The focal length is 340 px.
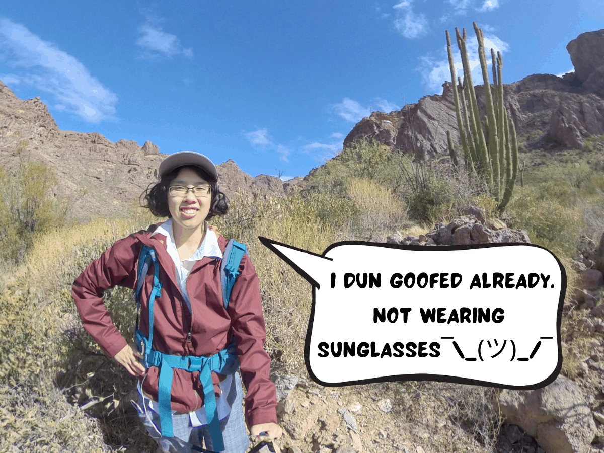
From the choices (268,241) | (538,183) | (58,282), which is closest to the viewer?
(268,241)

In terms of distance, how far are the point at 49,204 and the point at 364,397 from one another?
9.16 meters

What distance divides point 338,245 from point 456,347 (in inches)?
46.7

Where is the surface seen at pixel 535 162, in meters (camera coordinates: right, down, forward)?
(20.83, -5.72, 30.52)

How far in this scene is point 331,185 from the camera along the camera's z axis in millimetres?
9906

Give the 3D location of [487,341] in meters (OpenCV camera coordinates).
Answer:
(1.42, 0.88, 2.61)

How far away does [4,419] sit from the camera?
180 cm

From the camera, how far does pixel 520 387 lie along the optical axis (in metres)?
2.54

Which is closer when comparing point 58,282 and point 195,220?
point 195,220

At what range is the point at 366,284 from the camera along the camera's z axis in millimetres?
2602

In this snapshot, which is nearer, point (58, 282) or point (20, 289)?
point (20, 289)

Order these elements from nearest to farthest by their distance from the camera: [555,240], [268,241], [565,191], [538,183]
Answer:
1. [268,241]
2. [555,240]
3. [565,191]
4. [538,183]

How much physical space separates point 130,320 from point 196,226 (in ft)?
4.71

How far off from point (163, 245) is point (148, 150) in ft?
117

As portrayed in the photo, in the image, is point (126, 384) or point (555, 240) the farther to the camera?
point (555, 240)

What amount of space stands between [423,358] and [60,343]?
102 inches

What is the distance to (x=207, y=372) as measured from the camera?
143 cm

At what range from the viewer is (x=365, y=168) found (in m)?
11.7

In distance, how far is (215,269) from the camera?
152 centimetres

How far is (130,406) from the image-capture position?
243cm

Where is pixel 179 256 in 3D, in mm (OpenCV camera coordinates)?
(-572, 140, 1600)

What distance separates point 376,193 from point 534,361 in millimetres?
6239

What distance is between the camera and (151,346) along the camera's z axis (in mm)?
1493
